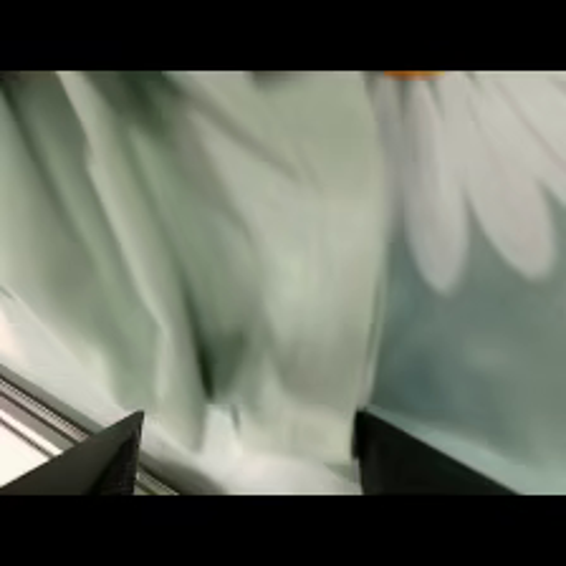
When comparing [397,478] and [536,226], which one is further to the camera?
[397,478]

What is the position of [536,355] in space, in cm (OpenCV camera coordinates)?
(6.4, 0.9, 12.7)

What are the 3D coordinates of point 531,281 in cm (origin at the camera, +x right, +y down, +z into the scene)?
(5.9, -0.7, 12.0)

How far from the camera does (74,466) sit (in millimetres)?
146

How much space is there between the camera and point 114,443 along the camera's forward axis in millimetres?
164

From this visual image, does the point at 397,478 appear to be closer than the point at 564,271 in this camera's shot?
No

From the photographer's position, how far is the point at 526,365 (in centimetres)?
13.0

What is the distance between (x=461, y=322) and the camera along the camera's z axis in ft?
0.446

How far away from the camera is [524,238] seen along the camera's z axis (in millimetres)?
116

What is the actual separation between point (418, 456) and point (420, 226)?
0.207ft

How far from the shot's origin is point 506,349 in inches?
5.15

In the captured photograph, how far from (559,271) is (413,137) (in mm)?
40

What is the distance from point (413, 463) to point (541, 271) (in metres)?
0.061

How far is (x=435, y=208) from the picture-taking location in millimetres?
125

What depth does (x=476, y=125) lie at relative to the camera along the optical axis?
4.34 inches

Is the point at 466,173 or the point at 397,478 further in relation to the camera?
the point at 397,478

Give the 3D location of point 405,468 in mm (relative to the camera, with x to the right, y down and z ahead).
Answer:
(43, 41, 154)

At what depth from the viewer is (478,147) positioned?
0.112 m

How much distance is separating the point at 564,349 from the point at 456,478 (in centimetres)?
4.0
